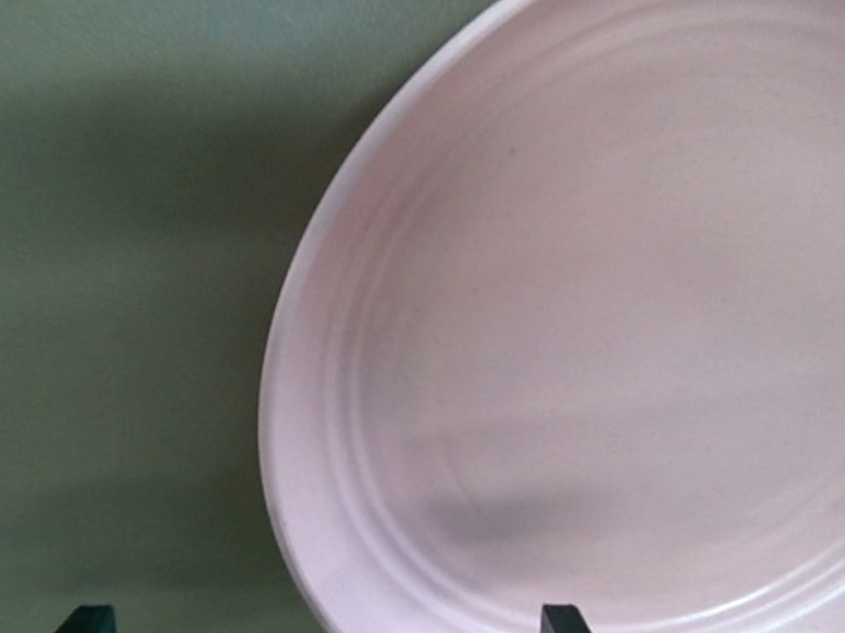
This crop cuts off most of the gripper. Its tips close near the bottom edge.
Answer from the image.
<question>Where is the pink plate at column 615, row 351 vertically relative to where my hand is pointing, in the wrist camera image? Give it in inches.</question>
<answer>Up 2.4 in.</answer>
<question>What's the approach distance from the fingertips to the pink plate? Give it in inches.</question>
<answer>Approx. 0.3 in.</answer>
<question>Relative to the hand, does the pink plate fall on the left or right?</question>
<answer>Right.</answer>
